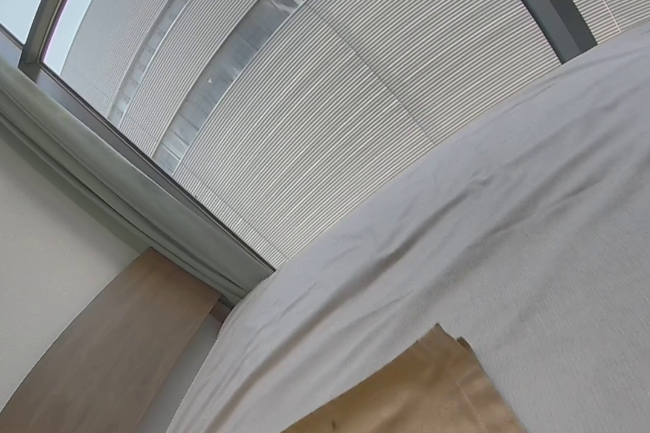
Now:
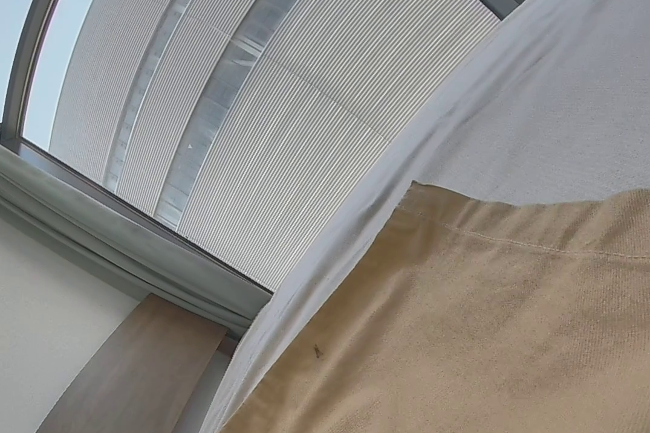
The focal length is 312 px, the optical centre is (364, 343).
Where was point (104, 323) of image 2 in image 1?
[101, 272]
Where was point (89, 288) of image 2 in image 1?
[88, 233]
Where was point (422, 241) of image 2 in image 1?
[431, 373]
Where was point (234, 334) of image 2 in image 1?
[227, 301]
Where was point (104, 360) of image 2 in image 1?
[97, 311]
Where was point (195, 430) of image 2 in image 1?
[178, 392]
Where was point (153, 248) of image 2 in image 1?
[161, 205]
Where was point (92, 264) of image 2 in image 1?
[95, 208]
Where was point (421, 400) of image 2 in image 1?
out of view
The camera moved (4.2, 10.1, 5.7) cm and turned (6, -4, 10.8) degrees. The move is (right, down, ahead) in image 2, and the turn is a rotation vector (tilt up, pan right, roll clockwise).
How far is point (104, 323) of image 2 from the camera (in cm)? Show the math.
Same point in image 1: (101, 272)
Lens distortion: too large to triangulate
Depth ≈ 104.0 cm
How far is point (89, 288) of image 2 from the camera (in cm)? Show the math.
Same point in image 1: (88, 233)
Lens distortion: too large to triangulate
Depth ≈ 107.6 cm
